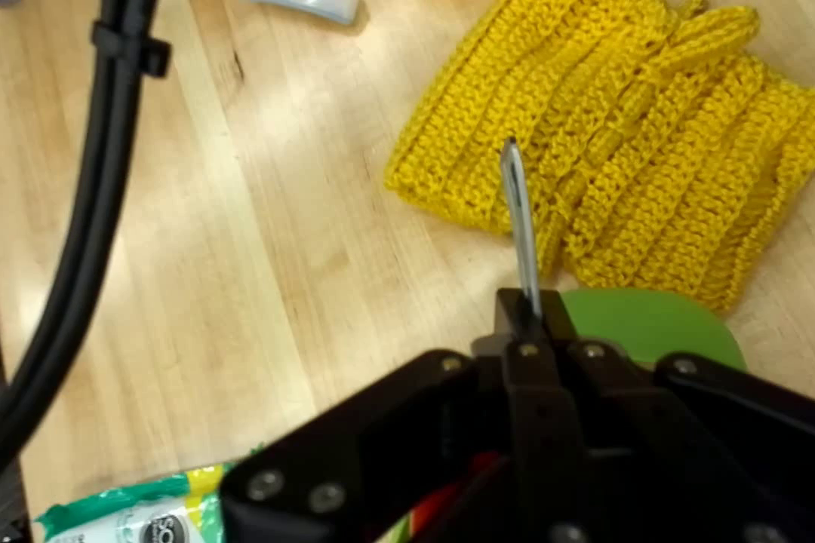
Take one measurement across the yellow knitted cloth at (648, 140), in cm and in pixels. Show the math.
True size ≈ 18.7 cm
Edges: (461, 43), (783, 211)
Apparent size = √((783 − 461)² + (211 − 43)²) = 363 px
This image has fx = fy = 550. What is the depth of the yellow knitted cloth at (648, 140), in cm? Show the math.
Distance = focal length × true size / apparent size = 550 × 18.7 / 363 = 28.3 cm
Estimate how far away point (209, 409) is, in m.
0.362
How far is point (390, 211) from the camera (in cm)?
34.7
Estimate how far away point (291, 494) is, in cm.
8.4
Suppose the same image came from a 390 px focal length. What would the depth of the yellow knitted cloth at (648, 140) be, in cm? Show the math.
Distance = focal length × true size / apparent size = 390 × 18.7 / 363 = 20.1 cm
